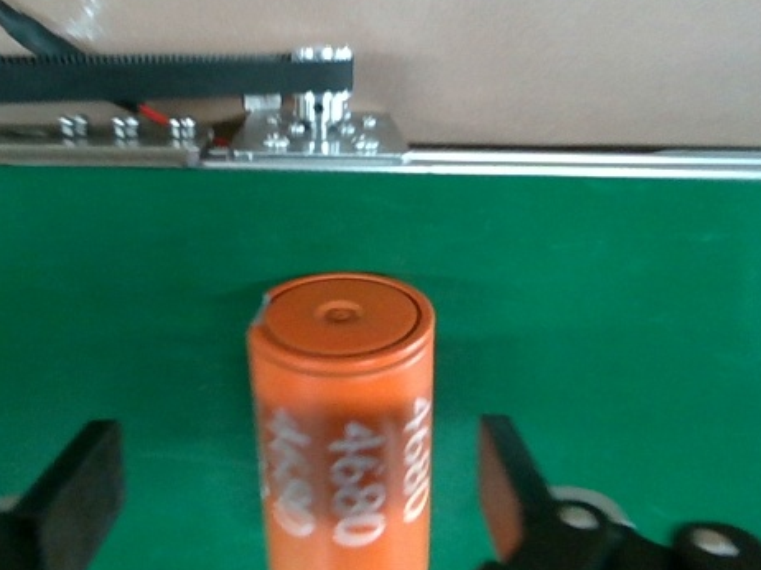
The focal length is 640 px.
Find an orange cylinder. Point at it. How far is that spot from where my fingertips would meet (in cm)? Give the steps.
Where the fingertips would meet: at (302, 434), depth ≈ 16.4 cm
Orange cylinder: at (340, 341), depth ≈ 14.4 cm
Ahead = object depth − fingertip depth = 14.4 − 16.4 = -2.0 cm
Right of the fingertips ≈ 1.0 cm
Down from the fingertips ≈ -2.9 cm
Total distance = √(ahead² + right² + down²) = √((-2.0)² + 1.0² + (-2.9)²) = 3.7 cm
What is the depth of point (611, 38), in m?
0.23
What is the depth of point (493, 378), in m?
0.19
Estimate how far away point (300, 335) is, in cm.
14.6
